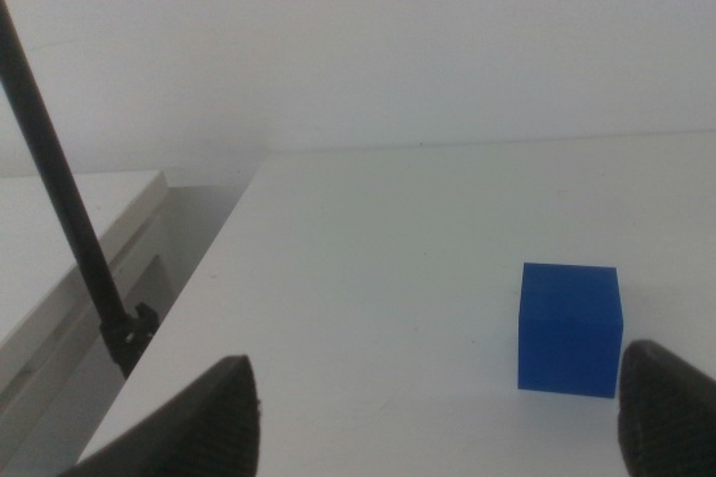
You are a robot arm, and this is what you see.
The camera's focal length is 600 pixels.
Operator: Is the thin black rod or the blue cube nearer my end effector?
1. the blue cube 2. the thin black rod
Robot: 1
